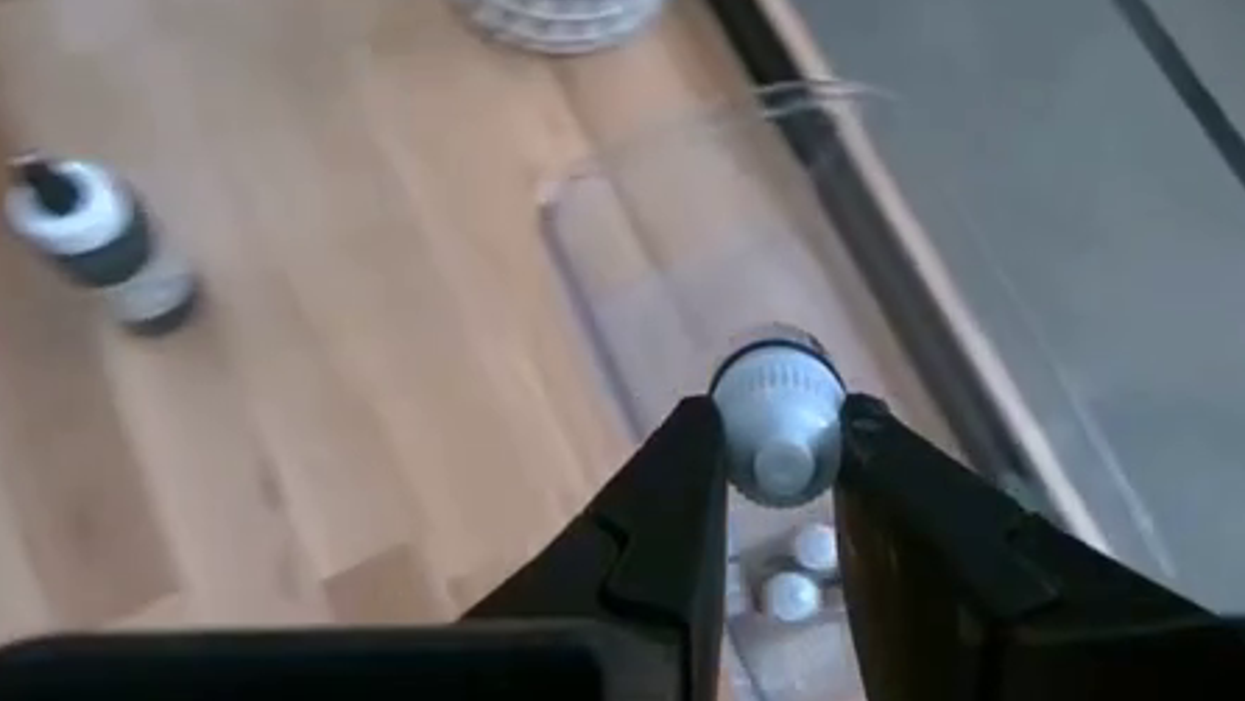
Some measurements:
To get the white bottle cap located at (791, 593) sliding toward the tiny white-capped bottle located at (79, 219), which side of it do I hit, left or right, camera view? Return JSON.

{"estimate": "right"}

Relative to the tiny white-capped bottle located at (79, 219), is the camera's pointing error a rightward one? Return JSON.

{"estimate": "yes"}

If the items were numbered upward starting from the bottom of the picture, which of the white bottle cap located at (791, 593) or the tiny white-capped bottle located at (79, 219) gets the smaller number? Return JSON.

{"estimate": "the white bottle cap"}

